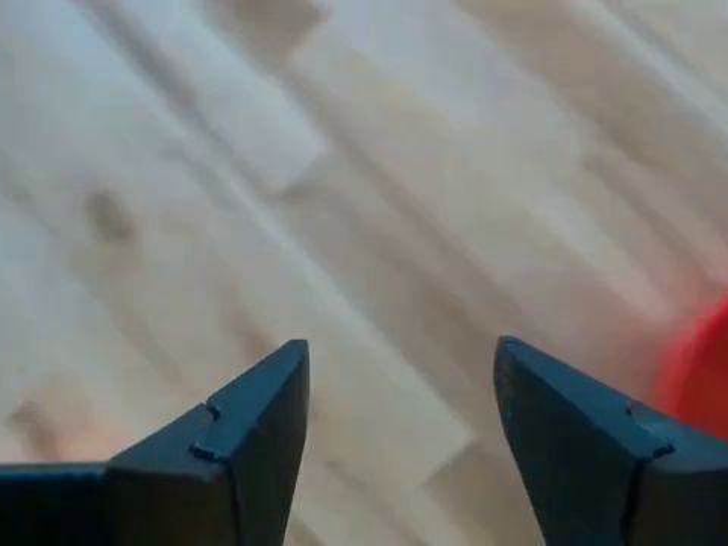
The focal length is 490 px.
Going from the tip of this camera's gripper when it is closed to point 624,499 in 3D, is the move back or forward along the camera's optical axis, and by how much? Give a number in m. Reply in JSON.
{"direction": "back", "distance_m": 0.045}

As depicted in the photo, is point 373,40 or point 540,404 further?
point 373,40

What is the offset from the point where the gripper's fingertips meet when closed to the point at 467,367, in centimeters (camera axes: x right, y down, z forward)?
(3.6, 2.2, 11.4)

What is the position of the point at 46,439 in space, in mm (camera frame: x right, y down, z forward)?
(-163, 85, 254)

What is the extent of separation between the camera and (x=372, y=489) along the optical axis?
22.8 cm

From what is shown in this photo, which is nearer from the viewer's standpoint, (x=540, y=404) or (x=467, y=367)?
(x=540, y=404)

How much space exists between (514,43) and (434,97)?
0.139ft

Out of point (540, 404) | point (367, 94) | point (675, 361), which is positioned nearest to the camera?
point (540, 404)

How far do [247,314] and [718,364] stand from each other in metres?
0.20

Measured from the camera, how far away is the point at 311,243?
0.777ft

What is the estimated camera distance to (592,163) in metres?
0.22

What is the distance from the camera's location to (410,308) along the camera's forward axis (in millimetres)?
228

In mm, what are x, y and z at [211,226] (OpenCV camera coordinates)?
(-74, -22, 245)

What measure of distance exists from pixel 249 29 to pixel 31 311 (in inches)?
7.15

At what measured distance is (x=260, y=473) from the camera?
0.231 feet

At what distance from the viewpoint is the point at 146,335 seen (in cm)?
24.8

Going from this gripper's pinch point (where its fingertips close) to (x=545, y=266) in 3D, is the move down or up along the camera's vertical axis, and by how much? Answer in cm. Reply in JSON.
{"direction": "up", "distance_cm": 2.3}

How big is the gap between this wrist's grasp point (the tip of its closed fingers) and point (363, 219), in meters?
0.13

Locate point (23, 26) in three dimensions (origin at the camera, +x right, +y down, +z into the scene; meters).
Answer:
(-0.180, -0.130, 0.265)

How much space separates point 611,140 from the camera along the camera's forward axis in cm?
21.7

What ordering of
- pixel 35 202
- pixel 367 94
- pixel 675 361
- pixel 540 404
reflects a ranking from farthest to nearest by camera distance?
1. pixel 35 202
2. pixel 367 94
3. pixel 675 361
4. pixel 540 404

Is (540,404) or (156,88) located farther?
(156,88)

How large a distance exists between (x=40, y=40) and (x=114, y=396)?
0.19 metres

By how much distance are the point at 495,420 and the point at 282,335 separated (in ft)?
0.34

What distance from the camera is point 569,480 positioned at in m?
0.08

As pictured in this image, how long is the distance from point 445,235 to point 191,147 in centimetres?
13.1

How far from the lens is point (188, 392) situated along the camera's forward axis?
24.3 cm
